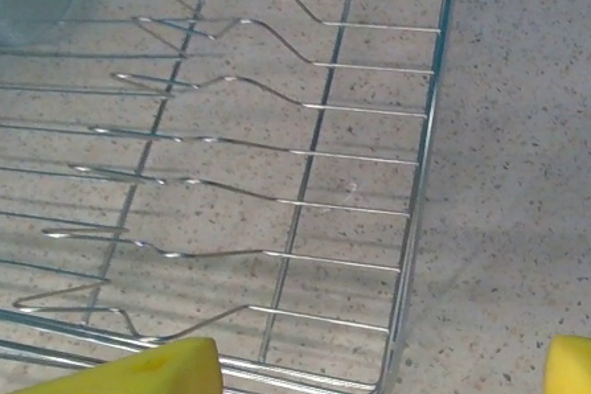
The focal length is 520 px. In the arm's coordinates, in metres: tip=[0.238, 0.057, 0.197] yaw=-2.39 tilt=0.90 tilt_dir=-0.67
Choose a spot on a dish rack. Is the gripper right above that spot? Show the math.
Dish rack: pixel (200, 164)
Spot straight below the gripper: (447, 390)
Gap right in the image: about -0.155 m
Gap up in the image: about 0.141 m
Image right, in the arm's axes = (cos(yaw), sin(yaw)) = (cos(-2.39), sin(-2.39)) = (-0.731, -0.683)
Image up, in the arm's axes = (-sin(yaw), cos(yaw)) = (0.683, -0.731)
Move = gap right * image right + gap up * image up = -0.155 * (-0.731, -0.683) + 0.141 * (0.683, -0.731) = (0.210, 0.003) m
New position = tip + move = (0.238, 0.057) + (0.210, 0.003) = (0.448, 0.060) m
Length of the move = sqrt(0.210^2 + 0.003^2) = 0.210 m
Lined up (within 0.02 m)? 0.210 >= 0.02, so no
